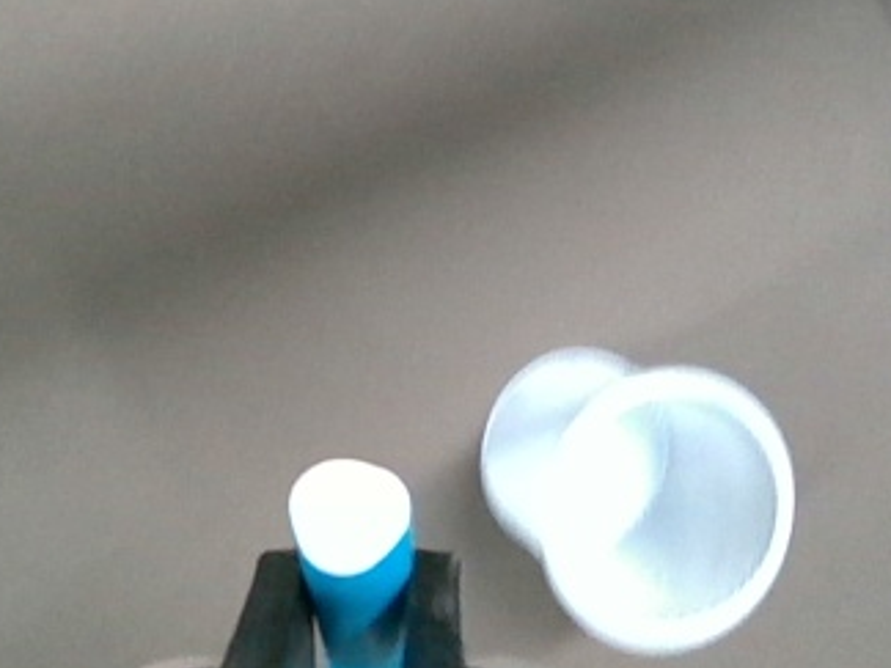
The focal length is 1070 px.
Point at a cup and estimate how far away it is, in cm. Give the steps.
Location: (647, 501)
Edge pixels: (482, 480), (794, 532)
Size in pixels = sqrt((794 - 482)^2 + (532 - 480)^2) = 316 px
Real size: about 12.3 cm
Depth = focal length * real size / size in pixels = 1070 * 12.3 / 316 = 41.6 cm
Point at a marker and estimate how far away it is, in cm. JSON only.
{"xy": [353, 628], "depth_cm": 15.3}
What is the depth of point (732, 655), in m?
0.461
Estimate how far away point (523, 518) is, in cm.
42.7
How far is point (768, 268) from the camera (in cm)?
46.9
